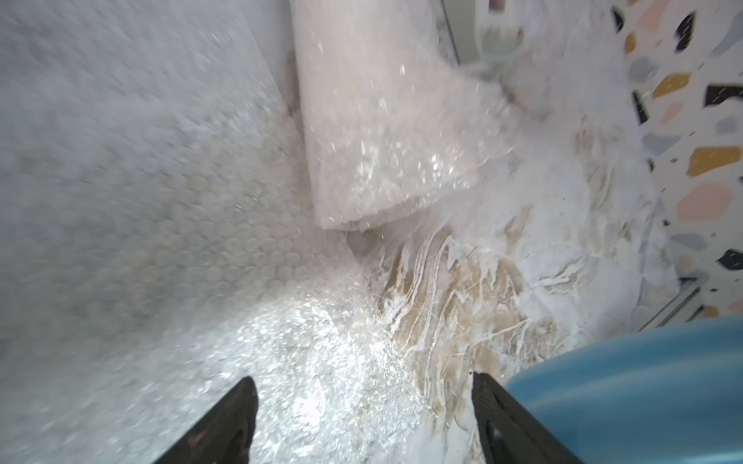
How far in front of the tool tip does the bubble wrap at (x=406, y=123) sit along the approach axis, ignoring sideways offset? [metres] 0.090 m.
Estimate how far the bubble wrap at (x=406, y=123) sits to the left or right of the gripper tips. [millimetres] Right by 21 mm.
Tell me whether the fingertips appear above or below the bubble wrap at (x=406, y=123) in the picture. Below.
